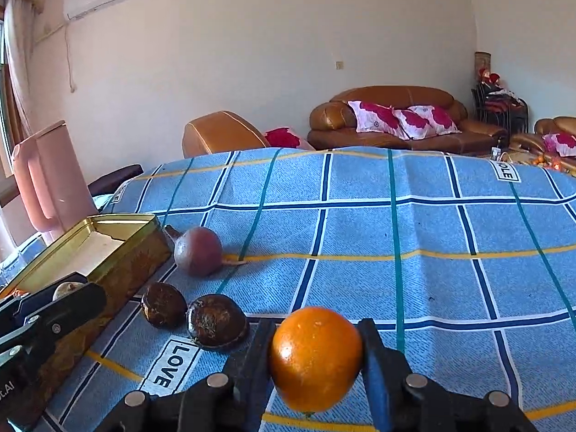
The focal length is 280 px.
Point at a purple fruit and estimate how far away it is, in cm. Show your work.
Location: (197, 251)
Edges: (191, 228), (205, 277)
Apparent size = √((205 - 191)² + (277 - 228)²) = 51 px
True size ≈ 4.8 cm
Distance from the camera = focal length · true size / apparent size = 280 · 4.8 / 51 = 26.4 cm
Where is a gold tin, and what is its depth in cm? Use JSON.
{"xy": [127, 254], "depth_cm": 24.0}
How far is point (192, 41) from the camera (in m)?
1.720
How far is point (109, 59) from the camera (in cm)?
144.7
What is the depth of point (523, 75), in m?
2.426
